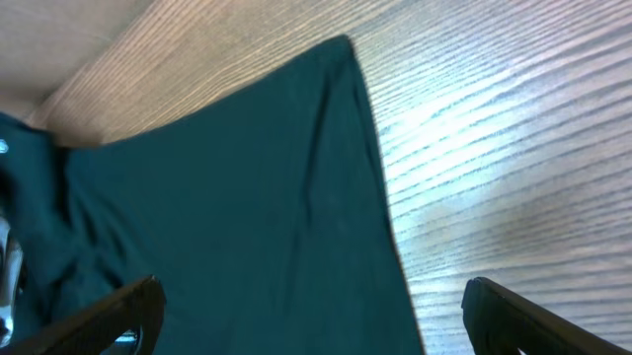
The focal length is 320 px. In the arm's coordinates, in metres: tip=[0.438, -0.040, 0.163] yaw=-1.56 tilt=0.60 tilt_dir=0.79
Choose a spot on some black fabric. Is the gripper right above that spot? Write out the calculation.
Black fabric: pixel (229, 203)
Spot straight below the gripper: (409, 218)
Error right in the image ≈ -0.180 m
Error up in the image ≈ 0.003 m
Image right, in the arm's axes = (cos(yaw), sin(yaw)) = (cos(-1.56), sin(-1.56)) = (0.011, -1.000)
Image up, in the arm's axes = (-sin(yaw), cos(yaw)) = (1.000, 0.011)
Move = error right × image right + error up × image up = -0.180 × (0.011, -1.000) + 0.003 × (1.000, 0.011) = (0.001, 0.180) m
Goal = tip + move = (0.438, -0.040) + (0.001, 0.180) = (0.439, 0.140) m
Distance to move = √(0.001² + 0.180²) = 0.180 m
Lined up (within 0.02 m)? 0.180 ≥ 0.02, so no
